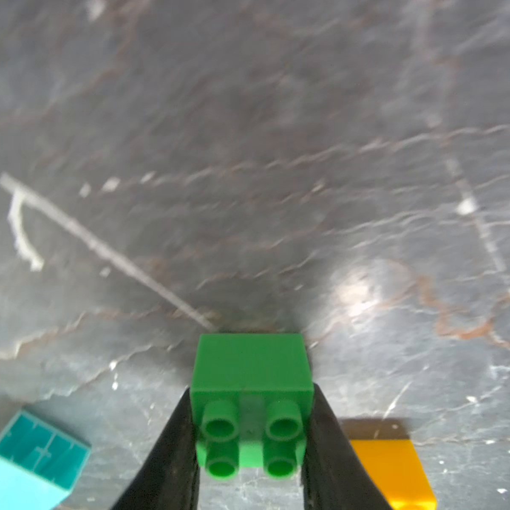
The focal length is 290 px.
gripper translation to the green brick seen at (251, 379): 0 mm to the left, 25 mm up, 11 mm back
